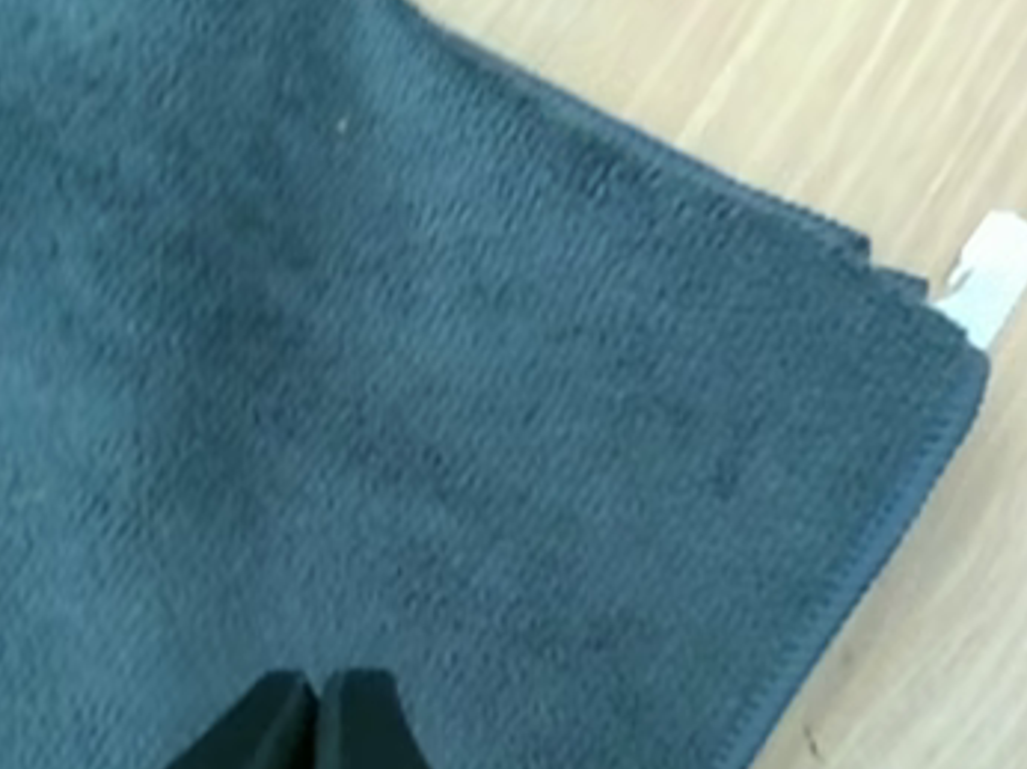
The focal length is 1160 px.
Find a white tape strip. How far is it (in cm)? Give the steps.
Pixel: (1010, 247)
Opposite edges: (961, 256), (1020, 295)
Apparent size = sqrt((1020 - 961)**2 + (295 - 256)**2) = 71 px
True size ~ 1.2 cm
Depth = focal length * true size / apparent size = 1160 * 1.2 / 71 = 19.6 cm
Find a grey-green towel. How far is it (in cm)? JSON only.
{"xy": [51, 322], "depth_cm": 19.9}
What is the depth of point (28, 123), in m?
0.21
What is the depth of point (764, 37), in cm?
20.7
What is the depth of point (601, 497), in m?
0.18
